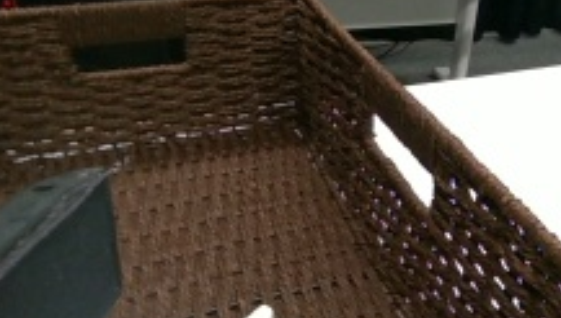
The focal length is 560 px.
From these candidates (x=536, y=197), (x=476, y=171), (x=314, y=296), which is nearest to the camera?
(x=476, y=171)

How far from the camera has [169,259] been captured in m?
0.34

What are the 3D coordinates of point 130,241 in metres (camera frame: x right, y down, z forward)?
(-0.092, 0.051, 0.355)

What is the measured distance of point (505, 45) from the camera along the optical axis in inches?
90.48

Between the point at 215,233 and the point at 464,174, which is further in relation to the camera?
the point at 215,233

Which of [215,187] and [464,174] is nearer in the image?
[464,174]

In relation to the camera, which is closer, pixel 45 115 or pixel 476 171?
pixel 476 171

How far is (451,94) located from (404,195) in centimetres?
27.2

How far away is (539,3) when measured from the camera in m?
2.23

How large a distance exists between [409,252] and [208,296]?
114mm

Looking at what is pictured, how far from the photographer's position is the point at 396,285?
1.005 ft

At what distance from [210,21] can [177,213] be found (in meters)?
0.14

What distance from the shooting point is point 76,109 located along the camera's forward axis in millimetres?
418

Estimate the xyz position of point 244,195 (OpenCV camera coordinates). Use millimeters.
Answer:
(-24, 25, 390)

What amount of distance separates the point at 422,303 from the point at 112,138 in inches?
10.46

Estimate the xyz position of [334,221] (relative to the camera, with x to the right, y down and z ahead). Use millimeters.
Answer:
(36, 41, 366)

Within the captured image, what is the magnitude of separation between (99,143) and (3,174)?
0.223ft

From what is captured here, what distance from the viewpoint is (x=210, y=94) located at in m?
0.44

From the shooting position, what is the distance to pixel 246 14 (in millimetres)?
418

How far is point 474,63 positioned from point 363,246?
6.475 feet

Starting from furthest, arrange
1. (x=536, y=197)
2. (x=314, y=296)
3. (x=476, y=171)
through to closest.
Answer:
(x=536, y=197), (x=314, y=296), (x=476, y=171)

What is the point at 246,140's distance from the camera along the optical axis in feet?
1.47

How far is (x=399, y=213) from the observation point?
11.69 inches
